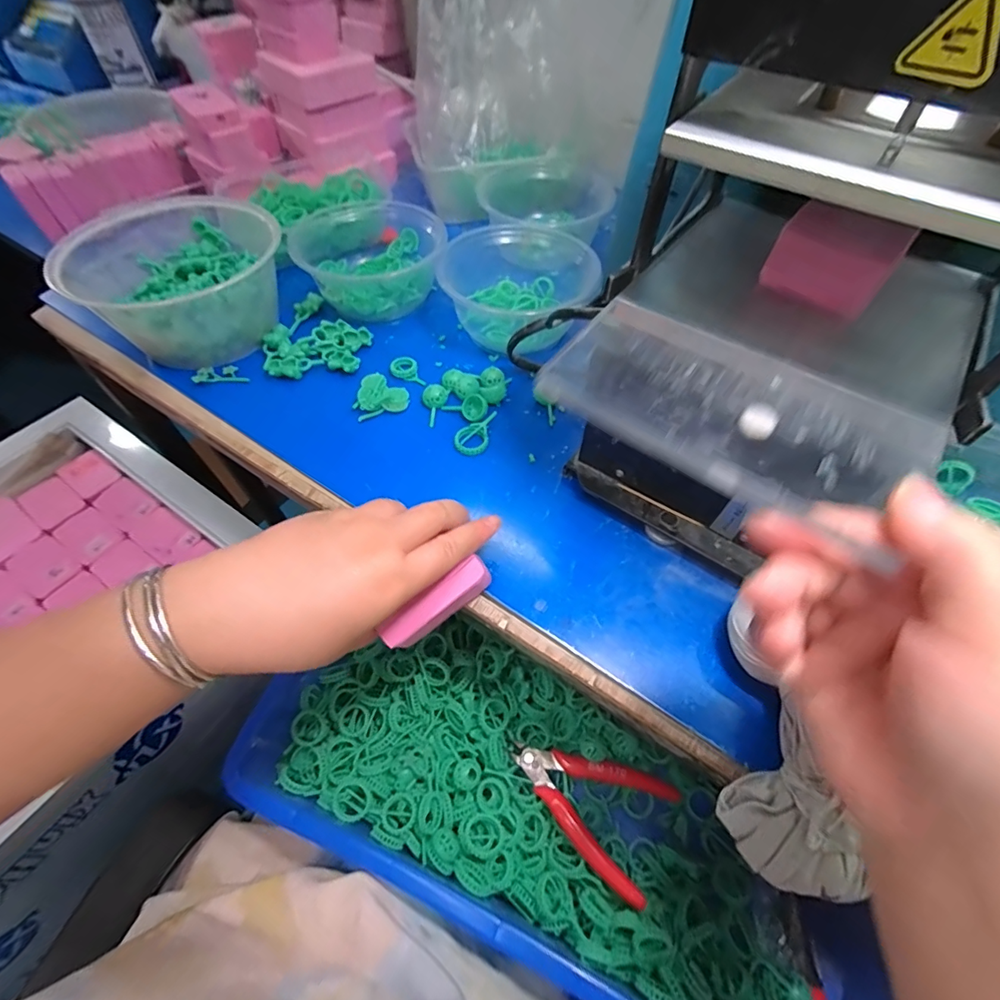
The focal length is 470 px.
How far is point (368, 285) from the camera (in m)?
0.43
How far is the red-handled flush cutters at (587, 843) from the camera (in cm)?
34.0
